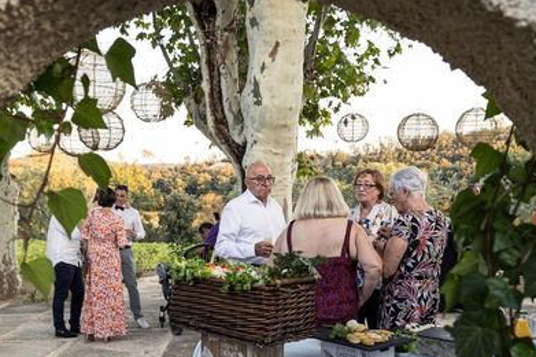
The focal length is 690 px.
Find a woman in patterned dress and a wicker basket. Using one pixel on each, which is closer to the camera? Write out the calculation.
Woman in patterned dress: at (411, 254), depth ≈ 408.3 cm
Wicker basket: at (247, 309), depth ≈ 314.3 cm
Compare the depths: 314.3 < 408.3
Closer: wicker basket
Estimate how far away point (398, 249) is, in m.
4.069
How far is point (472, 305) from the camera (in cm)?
208.7
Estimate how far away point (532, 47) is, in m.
1.779
